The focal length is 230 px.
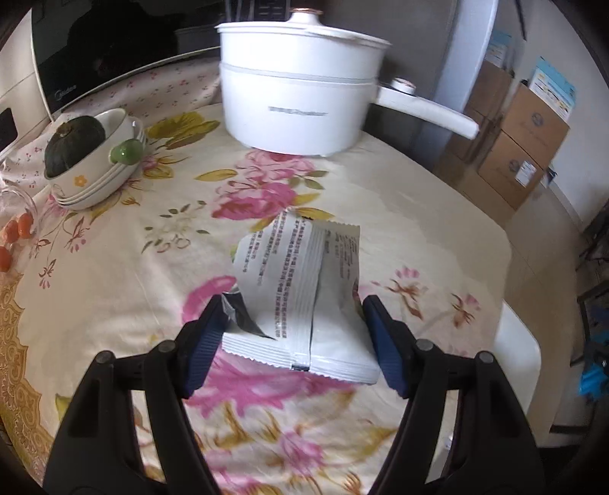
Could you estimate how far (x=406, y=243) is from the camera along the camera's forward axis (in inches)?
9.11

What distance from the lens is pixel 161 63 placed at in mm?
254

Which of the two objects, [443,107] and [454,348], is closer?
[454,348]

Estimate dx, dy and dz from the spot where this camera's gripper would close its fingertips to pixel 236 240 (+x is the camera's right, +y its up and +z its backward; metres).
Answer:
(-0.055, 0.034, -0.086)

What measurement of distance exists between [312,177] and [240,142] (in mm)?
122

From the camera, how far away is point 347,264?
0.127 m

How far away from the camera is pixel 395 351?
0.070 metres

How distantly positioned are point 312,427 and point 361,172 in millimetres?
292

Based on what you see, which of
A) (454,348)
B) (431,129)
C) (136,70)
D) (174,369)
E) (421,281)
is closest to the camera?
(174,369)

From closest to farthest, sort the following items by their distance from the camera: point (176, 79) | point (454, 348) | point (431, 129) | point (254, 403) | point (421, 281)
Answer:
point (254, 403) → point (454, 348) → point (421, 281) → point (176, 79) → point (431, 129)

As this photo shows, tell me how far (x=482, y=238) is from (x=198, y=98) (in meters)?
0.544

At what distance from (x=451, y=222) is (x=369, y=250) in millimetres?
142

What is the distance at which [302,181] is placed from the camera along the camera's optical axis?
0.275 meters

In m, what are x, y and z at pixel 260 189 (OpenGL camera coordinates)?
(-0.039, 0.058, -0.261)

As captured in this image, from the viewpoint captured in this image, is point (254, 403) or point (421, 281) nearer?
point (254, 403)

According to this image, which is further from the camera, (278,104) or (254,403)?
(278,104)

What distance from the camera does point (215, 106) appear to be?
0.384 metres

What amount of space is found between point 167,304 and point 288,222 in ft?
0.428

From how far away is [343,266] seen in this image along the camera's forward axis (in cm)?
12.4

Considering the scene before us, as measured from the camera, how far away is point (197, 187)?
0.254 meters

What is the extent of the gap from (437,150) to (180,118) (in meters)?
0.499

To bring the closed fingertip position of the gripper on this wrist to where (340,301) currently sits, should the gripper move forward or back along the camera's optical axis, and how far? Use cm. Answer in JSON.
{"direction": "back", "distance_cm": 2.4}

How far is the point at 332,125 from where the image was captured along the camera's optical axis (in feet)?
0.850

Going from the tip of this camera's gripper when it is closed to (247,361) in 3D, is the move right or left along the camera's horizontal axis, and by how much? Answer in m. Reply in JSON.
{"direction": "left", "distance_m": 0.035}

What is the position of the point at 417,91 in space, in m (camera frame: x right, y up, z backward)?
(0.244, 0.295, -0.348)

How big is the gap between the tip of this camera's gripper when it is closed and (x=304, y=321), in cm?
3.3

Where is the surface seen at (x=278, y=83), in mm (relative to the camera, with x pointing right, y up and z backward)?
(-17, 165, -208)
